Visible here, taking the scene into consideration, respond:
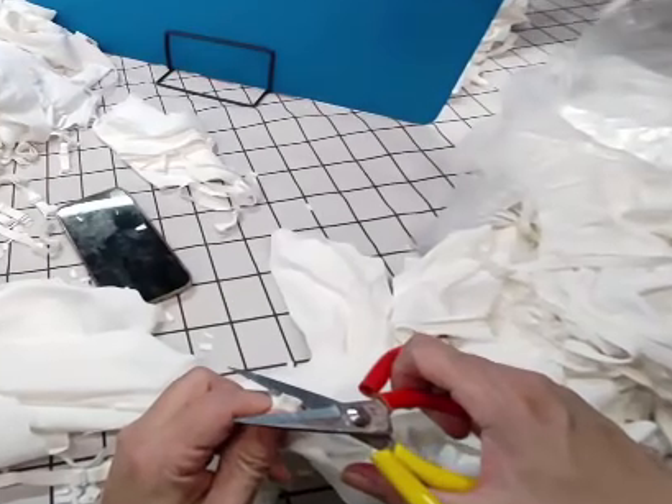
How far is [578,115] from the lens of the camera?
58.3 cm

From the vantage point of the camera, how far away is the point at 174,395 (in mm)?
266

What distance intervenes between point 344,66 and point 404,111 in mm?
100

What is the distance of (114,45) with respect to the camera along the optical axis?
0.61 metres

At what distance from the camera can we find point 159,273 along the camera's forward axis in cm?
47.4

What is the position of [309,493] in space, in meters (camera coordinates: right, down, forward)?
(-0.028, 0.204, 0.429)

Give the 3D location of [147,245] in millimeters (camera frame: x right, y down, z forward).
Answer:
(-175, -2, 483)

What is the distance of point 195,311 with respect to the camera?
1.547ft

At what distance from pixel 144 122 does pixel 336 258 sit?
30.4 centimetres

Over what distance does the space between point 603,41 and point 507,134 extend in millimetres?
375

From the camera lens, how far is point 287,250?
1.605 feet

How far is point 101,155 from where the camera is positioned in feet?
1.76

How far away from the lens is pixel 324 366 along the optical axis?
441 millimetres

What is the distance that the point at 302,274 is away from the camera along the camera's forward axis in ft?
1.58

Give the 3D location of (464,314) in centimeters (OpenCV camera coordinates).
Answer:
(8.9, 5.5, 47.9)

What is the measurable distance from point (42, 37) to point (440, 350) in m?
0.64
